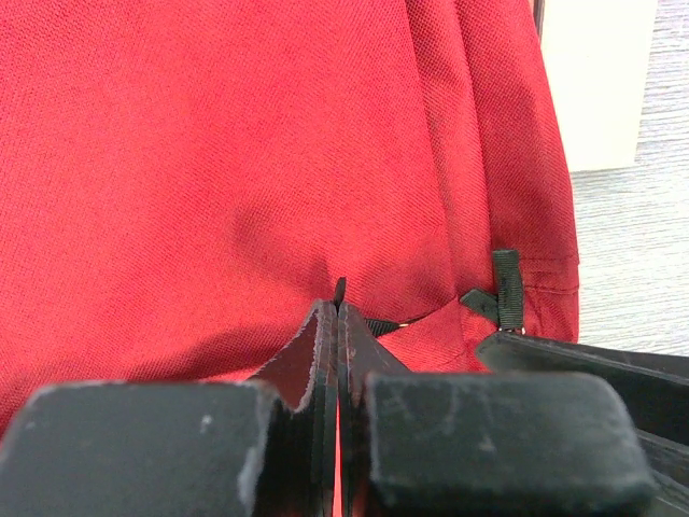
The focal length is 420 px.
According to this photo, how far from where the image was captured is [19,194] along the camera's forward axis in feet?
0.448

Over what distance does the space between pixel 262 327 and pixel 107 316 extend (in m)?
0.056

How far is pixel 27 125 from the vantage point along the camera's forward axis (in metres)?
0.132

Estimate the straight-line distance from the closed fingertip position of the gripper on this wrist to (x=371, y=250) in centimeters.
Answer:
3.0

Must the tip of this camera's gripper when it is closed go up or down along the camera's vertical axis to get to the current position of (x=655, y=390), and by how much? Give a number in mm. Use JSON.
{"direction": "down", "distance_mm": 20}

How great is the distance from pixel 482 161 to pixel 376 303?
0.244 feet

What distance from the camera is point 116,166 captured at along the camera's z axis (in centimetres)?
14.0

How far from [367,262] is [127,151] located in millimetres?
93

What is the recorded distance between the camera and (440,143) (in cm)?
16.7

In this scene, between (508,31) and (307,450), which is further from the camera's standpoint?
(508,31)

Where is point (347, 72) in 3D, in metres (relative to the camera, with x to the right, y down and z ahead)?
(0.001, -0.065, 0.146)

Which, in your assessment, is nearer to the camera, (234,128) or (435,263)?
(234,128)

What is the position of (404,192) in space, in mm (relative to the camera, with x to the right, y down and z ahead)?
(22, -26, 162)

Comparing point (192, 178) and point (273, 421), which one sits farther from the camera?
point (192, 178)

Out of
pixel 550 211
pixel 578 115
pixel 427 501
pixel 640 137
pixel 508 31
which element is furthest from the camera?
pixel 640 137

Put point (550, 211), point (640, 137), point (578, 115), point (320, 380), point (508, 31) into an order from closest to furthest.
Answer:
1. point (320, 380)
2. point (508, 31)
3. point (550, 211)
4. point (578, 115)
5. point (640, 137)

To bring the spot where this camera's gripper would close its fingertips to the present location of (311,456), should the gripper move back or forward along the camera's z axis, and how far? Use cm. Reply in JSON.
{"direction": "back", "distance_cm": 9.6}

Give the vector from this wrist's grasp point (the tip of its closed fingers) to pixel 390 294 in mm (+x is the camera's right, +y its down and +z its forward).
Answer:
(21, -5, 22)

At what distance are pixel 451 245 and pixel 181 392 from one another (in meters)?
0.160

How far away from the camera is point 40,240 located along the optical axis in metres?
0.141

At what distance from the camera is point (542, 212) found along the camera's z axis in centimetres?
18.0

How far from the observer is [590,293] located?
291mm

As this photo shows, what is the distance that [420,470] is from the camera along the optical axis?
3.0 centimetres

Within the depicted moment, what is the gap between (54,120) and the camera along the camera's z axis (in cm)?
13.4

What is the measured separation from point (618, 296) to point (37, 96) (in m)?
0.341

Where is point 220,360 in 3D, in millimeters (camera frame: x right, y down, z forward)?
(-49, 39, 166)

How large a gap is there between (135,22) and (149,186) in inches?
2.03
